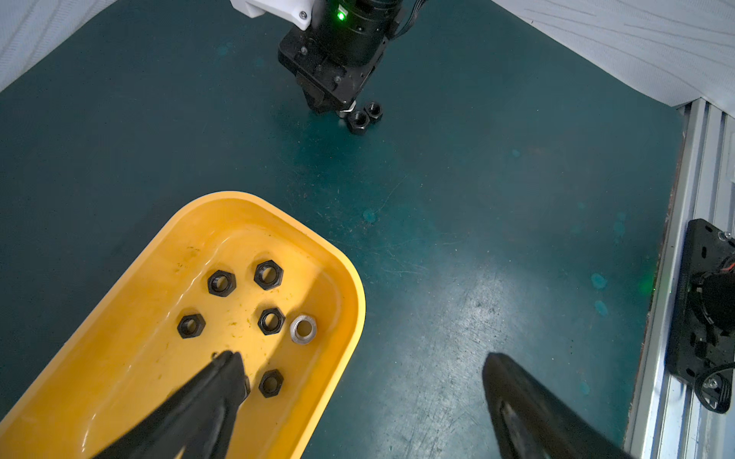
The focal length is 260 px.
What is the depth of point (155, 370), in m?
0.218
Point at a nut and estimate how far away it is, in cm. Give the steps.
Location: (220, 282)
Opposite edges: (208, 280), (236, 287)
Span in the image = √((236 − 208)² + (287 − 280)²) = 29 px
Real span ≈ 2.6 cm
Depth = focal length × real span ÷ span in the image = 260 × 2.6 ÷ 29 = 23.3 cm
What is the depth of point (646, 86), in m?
0.415
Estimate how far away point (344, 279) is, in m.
0.218
